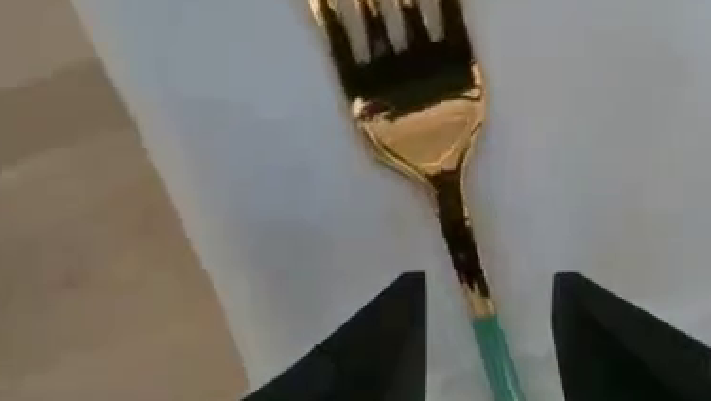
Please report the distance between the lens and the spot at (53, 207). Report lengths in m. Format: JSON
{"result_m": 0.14}

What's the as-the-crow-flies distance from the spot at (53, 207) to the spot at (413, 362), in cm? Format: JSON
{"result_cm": 9}

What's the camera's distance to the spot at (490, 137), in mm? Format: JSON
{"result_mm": 118}

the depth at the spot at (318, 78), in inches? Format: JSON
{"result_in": 5}

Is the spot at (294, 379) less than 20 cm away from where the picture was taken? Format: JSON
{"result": true}

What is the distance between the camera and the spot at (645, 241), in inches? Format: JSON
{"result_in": 5}

